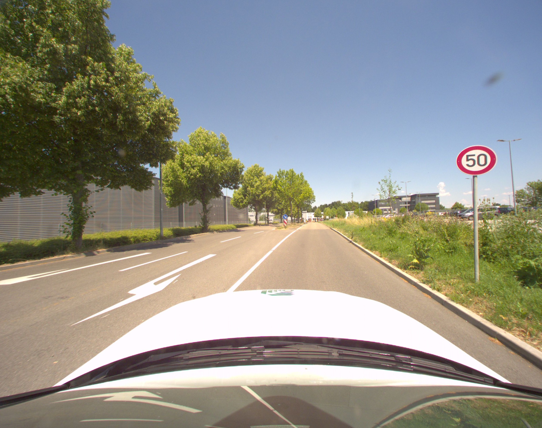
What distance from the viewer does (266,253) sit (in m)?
7.77

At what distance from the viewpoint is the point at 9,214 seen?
16534 millimetres

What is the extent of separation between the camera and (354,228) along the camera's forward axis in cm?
1641

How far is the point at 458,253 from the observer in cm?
573

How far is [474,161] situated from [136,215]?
30.1 metres

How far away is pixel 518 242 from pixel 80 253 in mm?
13570

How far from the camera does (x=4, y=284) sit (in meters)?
4.48

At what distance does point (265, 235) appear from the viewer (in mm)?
15142

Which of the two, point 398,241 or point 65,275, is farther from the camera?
point 398,241

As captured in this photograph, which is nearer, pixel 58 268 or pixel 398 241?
pixel 58 268

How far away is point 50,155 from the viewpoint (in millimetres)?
7495

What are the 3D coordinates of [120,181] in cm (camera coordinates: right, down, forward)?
(-852, -170, 1118)

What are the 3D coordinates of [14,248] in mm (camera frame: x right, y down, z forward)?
(-12600, 1698, 9806)

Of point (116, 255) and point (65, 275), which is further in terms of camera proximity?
point (116, 255)

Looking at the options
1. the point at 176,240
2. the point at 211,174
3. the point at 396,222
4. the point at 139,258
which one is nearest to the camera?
the point at 139,258

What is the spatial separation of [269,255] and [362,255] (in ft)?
11.6

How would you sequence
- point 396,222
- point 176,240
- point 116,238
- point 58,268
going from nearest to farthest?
point 58,268
point 396,222
point 176,240
point 116,238

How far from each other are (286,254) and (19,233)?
23.7 metres

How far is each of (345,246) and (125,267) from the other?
8.76 meters

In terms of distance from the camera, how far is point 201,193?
1858cm

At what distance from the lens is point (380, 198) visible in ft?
54.2

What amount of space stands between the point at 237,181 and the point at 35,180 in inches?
476

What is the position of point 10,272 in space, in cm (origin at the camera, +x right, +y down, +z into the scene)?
(-698, 157, 537)
